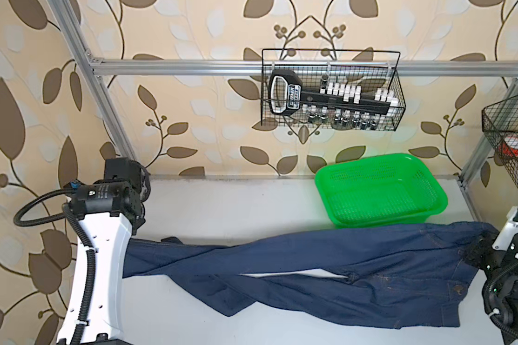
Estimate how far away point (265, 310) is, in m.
0.91
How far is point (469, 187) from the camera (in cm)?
126.9
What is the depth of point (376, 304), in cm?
86.1
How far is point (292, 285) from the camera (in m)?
0.93
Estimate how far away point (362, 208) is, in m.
1.14
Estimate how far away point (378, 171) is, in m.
1.19
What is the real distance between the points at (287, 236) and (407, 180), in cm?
56.5
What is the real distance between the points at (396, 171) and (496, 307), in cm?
71.8
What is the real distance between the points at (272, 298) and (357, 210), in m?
0.42
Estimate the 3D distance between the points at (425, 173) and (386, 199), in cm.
15.1
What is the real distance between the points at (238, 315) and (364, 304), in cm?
32.7
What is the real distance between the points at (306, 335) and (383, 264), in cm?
26.9
